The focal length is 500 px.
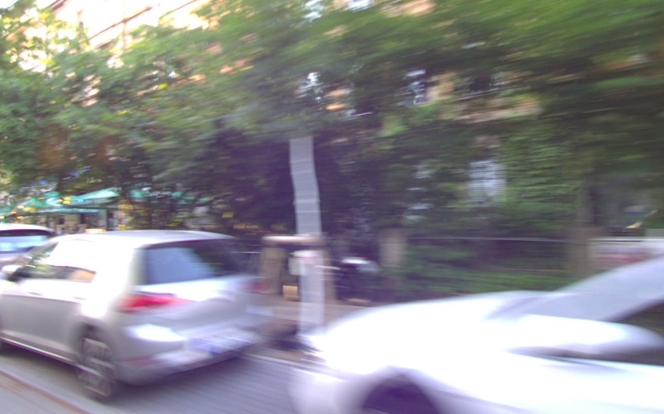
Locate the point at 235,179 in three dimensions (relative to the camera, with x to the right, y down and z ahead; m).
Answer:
(-2.11, -0.58, 10.89)

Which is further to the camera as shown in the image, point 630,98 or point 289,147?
point 289,147

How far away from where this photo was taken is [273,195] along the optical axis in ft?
40.4

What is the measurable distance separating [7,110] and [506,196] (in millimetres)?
12108

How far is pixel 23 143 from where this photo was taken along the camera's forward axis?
36.2 ft

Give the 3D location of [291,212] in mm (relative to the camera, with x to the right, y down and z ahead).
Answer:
(-859, 110, 10494)

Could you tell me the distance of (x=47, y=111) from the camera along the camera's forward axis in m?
11.1

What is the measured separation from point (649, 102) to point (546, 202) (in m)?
7.18

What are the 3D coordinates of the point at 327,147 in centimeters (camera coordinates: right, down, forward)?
(-9, -103, 906)

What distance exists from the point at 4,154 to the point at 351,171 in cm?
776

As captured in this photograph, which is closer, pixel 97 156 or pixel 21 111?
pixel 21 111

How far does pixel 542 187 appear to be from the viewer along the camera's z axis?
13.6 metres

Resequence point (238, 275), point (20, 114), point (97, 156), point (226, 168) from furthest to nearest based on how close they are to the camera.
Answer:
point (97, 156), point (20, 114), point (226, 168), point (238, 275)

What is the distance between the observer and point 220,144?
30.8 feet

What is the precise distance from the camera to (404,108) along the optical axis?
9.50 m

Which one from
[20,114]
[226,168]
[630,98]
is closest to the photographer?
[630,98]

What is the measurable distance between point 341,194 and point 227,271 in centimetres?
513

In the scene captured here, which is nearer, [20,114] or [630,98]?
[630,98]

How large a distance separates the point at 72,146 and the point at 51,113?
2.73 ft

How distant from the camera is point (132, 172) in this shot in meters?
12.4

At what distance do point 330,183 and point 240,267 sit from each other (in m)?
4.80

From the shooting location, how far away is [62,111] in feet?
35.5

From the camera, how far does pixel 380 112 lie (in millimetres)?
8190
